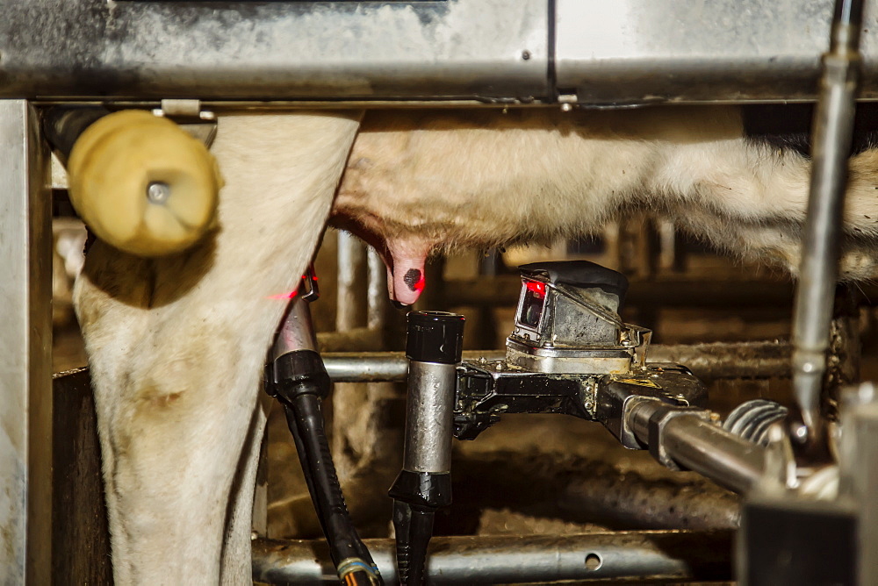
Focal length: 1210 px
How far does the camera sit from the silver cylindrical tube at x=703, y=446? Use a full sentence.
The camera depth at the silver cylindrical tube at x=703, y=446 is 1.06 meters.
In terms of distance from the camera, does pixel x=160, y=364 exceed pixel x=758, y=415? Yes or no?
Yes
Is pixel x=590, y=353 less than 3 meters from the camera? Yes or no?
Yes
